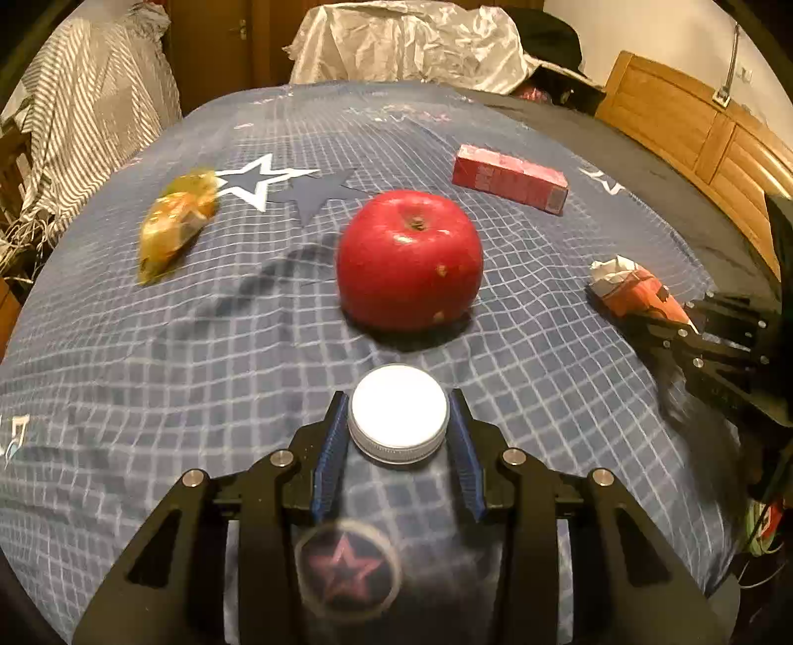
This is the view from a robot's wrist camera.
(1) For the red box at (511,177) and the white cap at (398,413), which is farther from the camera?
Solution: The red box
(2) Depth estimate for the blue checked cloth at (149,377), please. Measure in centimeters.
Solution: 11.9cm
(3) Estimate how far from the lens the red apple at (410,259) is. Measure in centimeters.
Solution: 12.4cm
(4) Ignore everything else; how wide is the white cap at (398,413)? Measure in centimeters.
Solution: 3.7cm
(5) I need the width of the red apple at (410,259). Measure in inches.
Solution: 2.7in
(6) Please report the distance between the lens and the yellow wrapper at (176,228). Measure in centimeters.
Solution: 16.3cm
